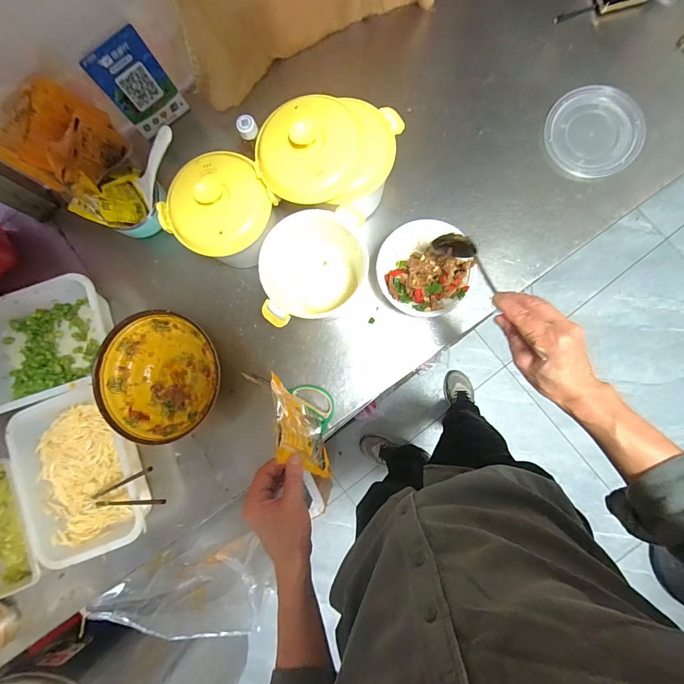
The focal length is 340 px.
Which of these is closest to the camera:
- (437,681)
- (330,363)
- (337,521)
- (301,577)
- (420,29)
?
(437,681)

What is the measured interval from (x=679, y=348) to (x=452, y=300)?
1335 millimetres

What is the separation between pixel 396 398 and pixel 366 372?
74.2cm

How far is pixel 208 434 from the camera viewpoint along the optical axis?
0.653 metres

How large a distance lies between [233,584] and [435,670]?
822 mm

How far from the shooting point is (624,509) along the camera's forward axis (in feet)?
1.192

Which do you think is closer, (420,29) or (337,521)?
(420,29)

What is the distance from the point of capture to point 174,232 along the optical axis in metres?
0.579

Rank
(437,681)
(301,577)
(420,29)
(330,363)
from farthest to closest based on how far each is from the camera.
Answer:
(420,29) > (330,363) > (301,577) > (437,681)

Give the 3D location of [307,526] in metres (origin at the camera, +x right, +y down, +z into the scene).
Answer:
(-0.041, 0.223, 0.407)

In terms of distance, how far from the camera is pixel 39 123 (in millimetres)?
575

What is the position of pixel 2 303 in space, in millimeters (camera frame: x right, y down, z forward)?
(-655, -73, 682)

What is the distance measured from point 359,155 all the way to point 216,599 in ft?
3.315

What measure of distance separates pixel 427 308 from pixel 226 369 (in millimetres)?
399

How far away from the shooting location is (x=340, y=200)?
1.827 feet

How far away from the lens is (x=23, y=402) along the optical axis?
2.086 ft

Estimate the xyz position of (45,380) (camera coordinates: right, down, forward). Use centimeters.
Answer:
(-58.4, 7.9, 68.9)

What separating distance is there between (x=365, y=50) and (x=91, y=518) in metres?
1.091

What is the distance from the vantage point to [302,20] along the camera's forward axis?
70.5cm

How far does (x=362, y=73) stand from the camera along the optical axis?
2.507 ft

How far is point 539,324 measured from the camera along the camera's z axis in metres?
0.361

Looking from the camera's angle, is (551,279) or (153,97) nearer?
(153,97)

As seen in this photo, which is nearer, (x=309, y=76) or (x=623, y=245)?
(x=309, y=76)
